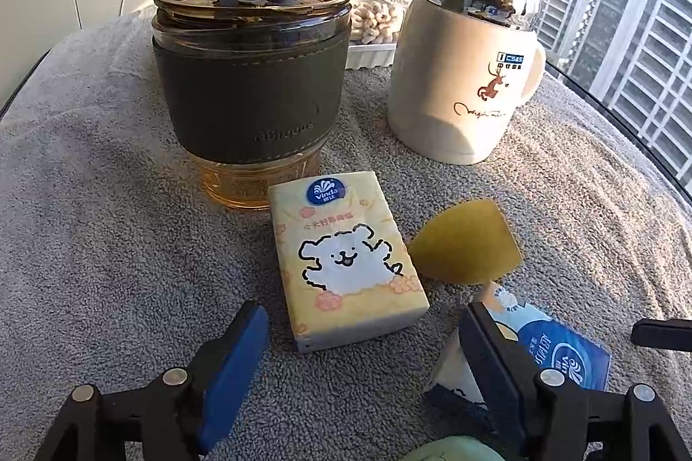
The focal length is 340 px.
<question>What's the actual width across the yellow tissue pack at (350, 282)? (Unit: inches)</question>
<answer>2.0 in.</answer>
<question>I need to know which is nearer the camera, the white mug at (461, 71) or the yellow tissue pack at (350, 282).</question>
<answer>The yellow tissue pack.</answer>
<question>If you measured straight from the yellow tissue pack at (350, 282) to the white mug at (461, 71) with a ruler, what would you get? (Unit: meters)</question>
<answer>0.128 m.</answer>
